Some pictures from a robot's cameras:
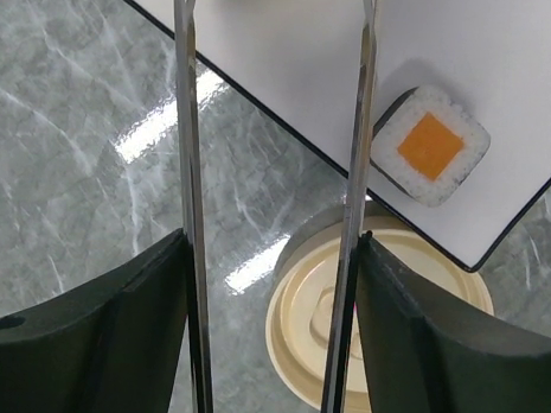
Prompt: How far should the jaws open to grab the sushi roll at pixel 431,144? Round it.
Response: Roughly 0.04 m.

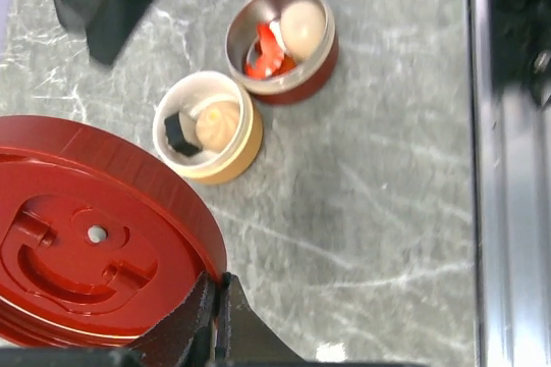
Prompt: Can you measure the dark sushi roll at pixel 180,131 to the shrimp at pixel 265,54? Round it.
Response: Roughly 0.12 m.

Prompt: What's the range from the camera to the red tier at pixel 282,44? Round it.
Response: Roughly 0.41 m.

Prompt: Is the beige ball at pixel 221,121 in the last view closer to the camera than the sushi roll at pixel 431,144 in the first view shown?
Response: No.

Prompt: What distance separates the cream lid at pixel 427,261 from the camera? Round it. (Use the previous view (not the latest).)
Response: Roughly 0.23 m.

